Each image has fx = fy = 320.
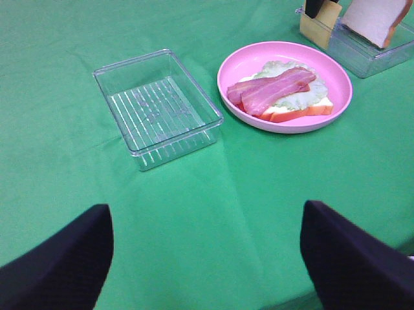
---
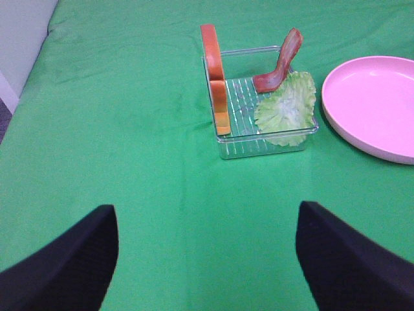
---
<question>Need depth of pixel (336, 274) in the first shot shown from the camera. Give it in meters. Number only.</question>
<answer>0.094</answer>
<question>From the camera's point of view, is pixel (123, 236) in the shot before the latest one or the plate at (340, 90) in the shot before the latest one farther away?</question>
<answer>plate at (340, 90) in the shot before the latest one</answer>
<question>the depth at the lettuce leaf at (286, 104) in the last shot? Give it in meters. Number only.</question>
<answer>0.478</answer>
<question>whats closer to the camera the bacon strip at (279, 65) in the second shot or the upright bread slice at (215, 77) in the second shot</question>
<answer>upright bread slice</answer>
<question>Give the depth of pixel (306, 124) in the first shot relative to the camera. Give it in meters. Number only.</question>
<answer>0.453</answer>
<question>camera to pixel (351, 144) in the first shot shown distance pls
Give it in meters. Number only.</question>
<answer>0.463</answer>
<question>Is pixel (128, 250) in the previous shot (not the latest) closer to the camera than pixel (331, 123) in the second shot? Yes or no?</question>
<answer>Yes</answer>
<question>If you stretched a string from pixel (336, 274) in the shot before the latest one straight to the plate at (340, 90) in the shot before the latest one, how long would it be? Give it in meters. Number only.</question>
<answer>0.474</answer>
